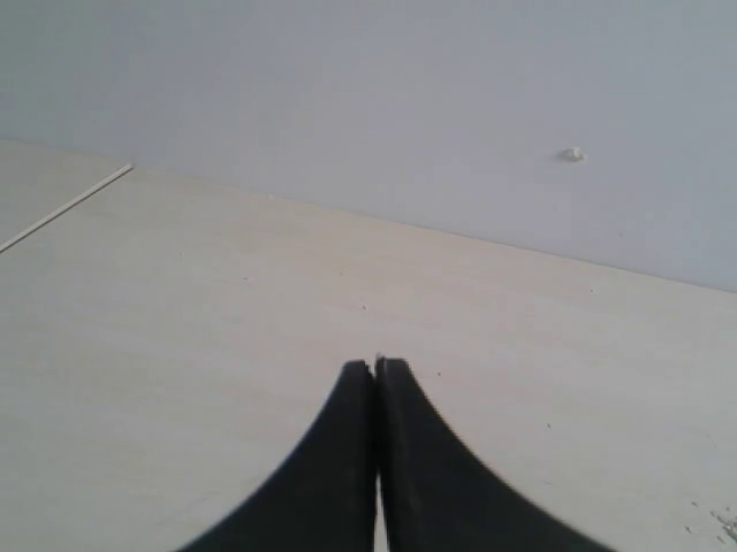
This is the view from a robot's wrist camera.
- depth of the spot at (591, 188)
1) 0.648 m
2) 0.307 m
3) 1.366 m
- 1
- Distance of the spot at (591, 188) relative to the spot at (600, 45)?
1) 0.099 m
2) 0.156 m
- 2
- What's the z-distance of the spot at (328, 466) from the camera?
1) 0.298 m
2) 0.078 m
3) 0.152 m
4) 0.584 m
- 2
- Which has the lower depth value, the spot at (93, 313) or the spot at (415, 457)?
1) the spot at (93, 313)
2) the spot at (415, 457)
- 2
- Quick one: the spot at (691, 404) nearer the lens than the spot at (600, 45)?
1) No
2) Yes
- 2
